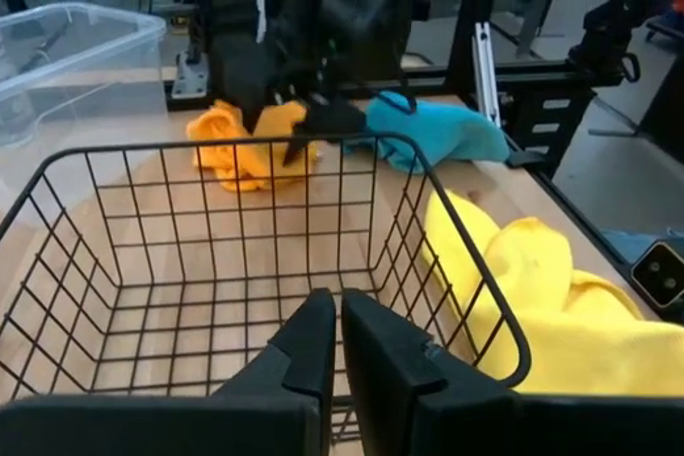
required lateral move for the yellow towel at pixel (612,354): right
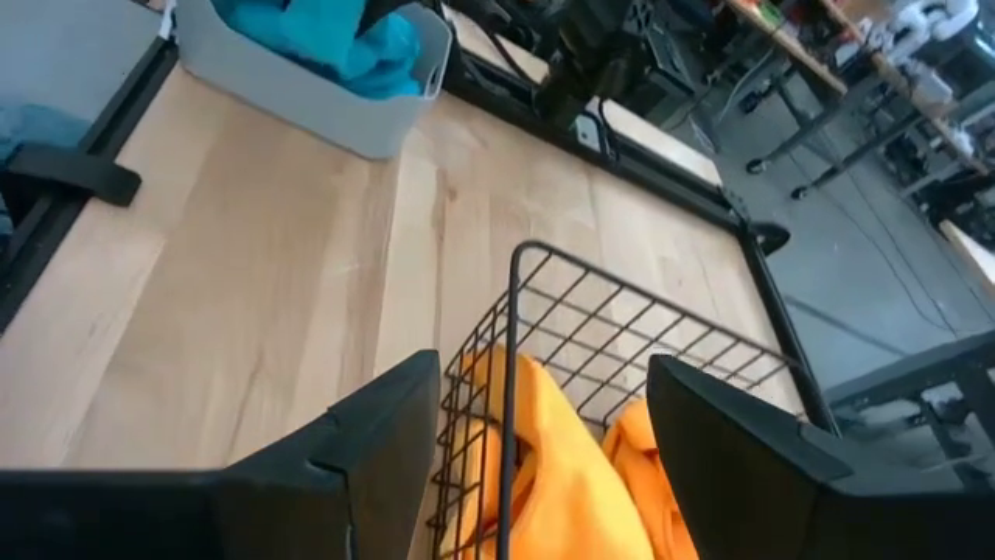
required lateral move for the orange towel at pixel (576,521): right
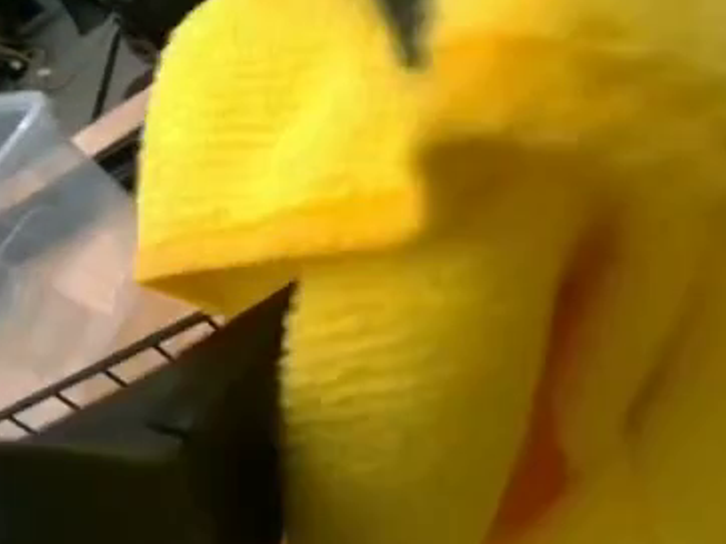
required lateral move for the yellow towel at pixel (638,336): right
